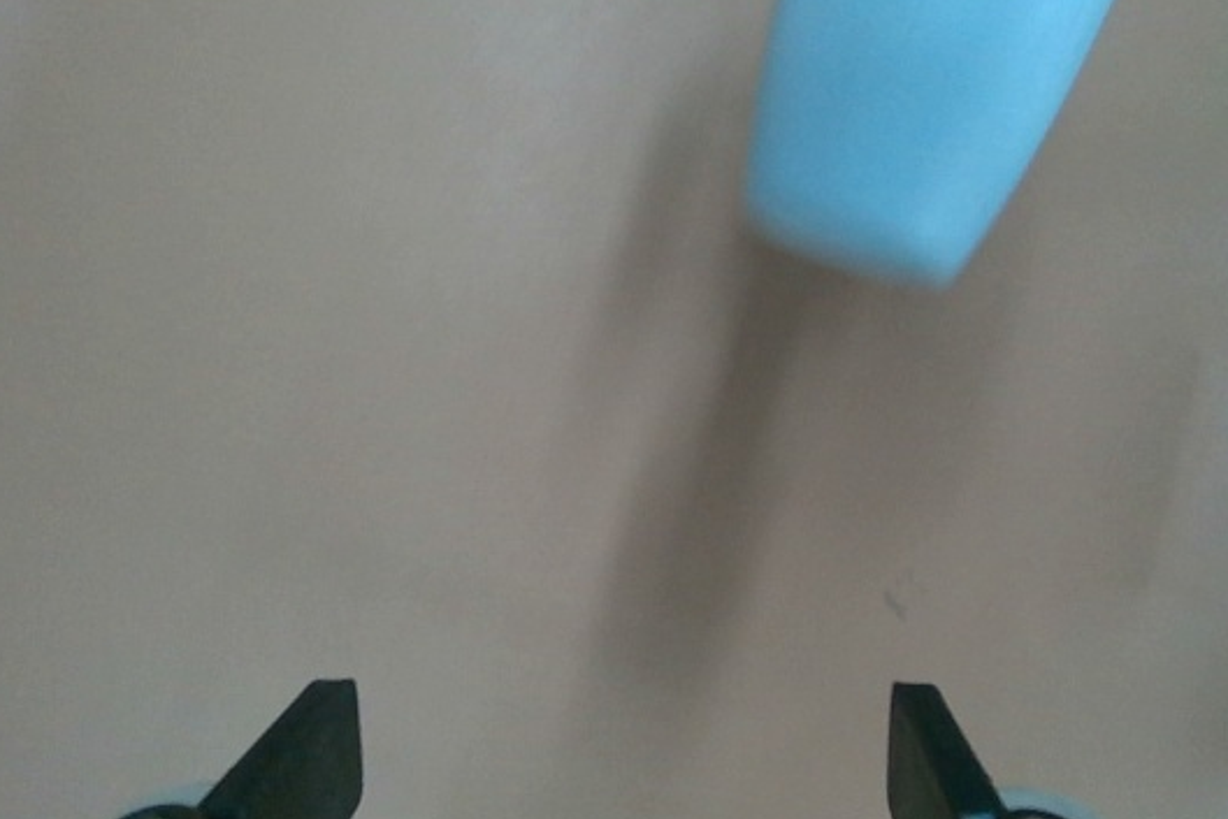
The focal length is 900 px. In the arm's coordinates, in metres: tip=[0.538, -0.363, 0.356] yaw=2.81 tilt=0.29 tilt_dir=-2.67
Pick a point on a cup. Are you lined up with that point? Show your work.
Cup: at (950, 40)
Going straight down, the gripper lands at: (539, 580)
Gap right in the image ≈ 0.108 m
Gap up in the image ≈ 0.179 m
Image right, in the arm's axes = (cos(yaw), sin(yaw)) = (cos(2.81), sin(2.81)) = (-0.946, 0.326)
Image up, in the arm's axes = (-sin(yaw), cos(yaw)) = (-0.326, -0.946)
Move = gap right * image right + gap up * image up = 0.108 * (-0.946, 0.326) + 0.179 * (-0.326, -0.946) = (-0.161, -0.134) m
Goal = tip + move = (0.538, -0.363) + (-0.161, -0.134) = (0.377, -0.497) m
Length of the move = sqrt((-0.161)^2 + (-0.134)^2) = 0.209 m
Lined up (within 0.02 m)? 0.209 >= 0.02, so no
